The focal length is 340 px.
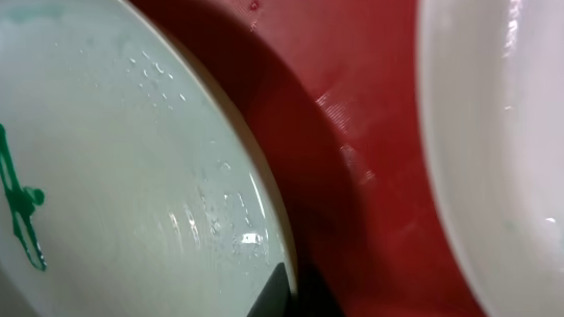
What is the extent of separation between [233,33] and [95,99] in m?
0.053

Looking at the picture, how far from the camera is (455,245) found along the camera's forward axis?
0.079 meters

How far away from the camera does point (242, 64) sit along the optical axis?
9.0 centimetres

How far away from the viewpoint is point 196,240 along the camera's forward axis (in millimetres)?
111

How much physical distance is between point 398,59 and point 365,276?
5.8 cm

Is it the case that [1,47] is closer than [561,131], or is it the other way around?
[561,131]

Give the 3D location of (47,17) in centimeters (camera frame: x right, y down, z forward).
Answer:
(-7.1, -4.3, 10.5)

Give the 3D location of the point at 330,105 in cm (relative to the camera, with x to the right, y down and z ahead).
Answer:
(1.2, -1.3, 8.4)

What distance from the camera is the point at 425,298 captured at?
0.088 metres

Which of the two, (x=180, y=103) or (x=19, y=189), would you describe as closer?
(x=180, y=103)

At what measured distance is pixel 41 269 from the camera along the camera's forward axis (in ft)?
0.498

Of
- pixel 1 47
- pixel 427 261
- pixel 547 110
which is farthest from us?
pixel 1 47

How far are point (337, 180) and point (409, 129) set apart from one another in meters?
0.023

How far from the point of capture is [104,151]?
11.5 centimetres

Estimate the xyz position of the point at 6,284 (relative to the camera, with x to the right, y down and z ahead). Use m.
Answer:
(-0.128, 0.058, 0.163)

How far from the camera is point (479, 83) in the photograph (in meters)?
0.063

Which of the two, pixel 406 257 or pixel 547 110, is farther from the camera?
pixel 406 257

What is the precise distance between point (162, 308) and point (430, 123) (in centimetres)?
11.4

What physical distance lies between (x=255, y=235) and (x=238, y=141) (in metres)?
0.028

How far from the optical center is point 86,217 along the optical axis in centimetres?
13.0

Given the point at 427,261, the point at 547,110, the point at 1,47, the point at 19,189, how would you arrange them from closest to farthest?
the point at 547,110 < the point at 427,261 < the point at 1,47 < the point at 19,189

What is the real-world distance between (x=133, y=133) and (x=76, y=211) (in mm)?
47

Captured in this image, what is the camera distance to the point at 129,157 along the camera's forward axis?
112 millimetres
